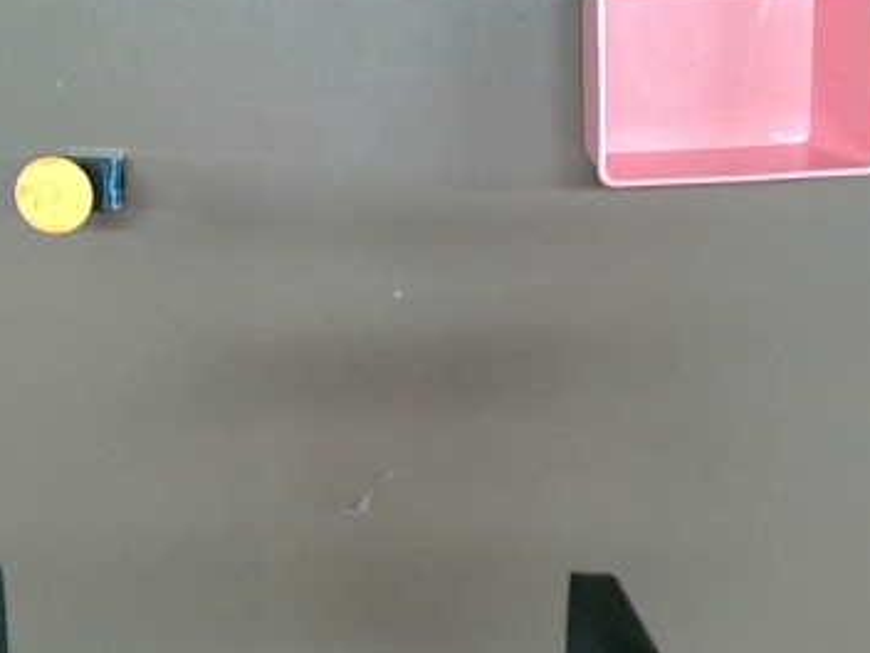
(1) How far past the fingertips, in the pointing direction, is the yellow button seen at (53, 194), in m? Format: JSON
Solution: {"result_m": 0.325}
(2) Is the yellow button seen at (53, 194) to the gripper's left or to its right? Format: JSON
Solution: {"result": "left"}
